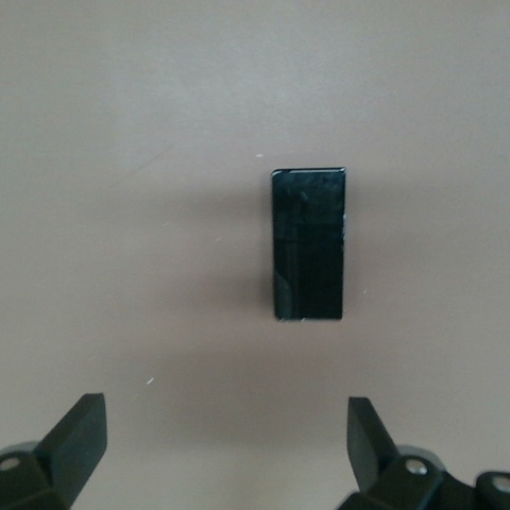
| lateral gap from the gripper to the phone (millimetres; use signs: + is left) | -63 |
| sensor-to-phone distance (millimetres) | 404 |
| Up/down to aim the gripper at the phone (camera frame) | up |
